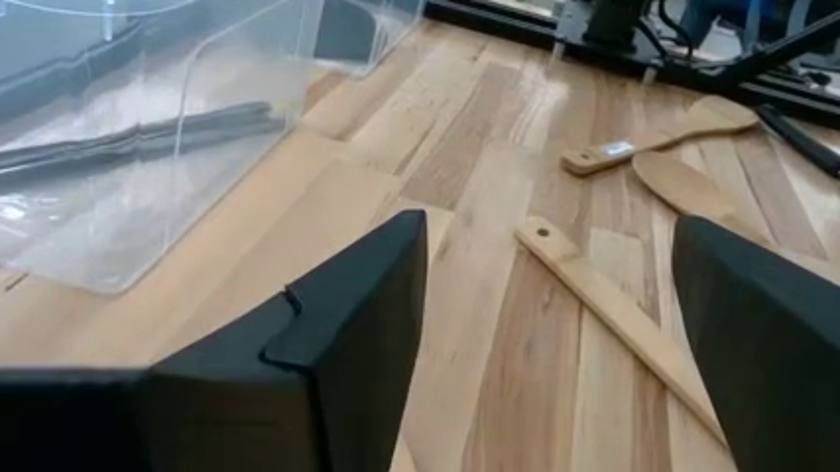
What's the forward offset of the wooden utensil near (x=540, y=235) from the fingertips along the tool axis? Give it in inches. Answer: 11.1 in.
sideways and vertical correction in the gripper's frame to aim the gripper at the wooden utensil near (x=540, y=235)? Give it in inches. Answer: 0.7 in right, then 5.8 in down.
